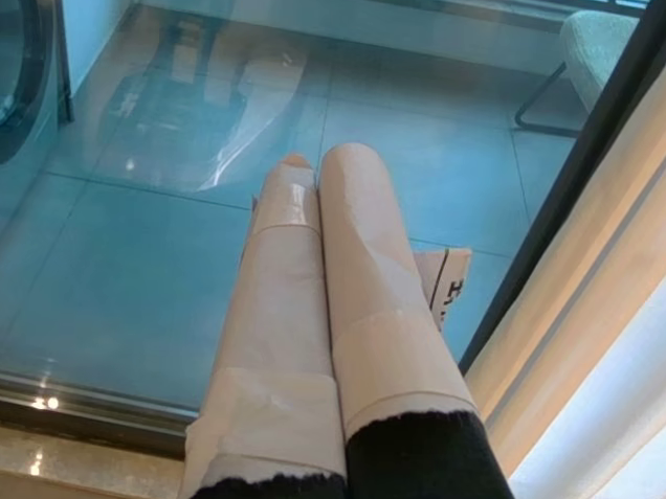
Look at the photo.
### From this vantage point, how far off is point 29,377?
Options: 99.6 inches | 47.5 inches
47.5 inches

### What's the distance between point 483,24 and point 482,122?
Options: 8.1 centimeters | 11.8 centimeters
11.8 centimeters

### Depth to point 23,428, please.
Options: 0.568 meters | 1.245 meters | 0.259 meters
1.245 meters

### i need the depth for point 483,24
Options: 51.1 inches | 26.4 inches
26.4 inches

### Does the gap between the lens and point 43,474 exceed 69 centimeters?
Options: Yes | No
Yes

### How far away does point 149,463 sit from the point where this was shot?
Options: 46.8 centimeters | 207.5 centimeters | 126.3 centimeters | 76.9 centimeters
126.3 centimeters

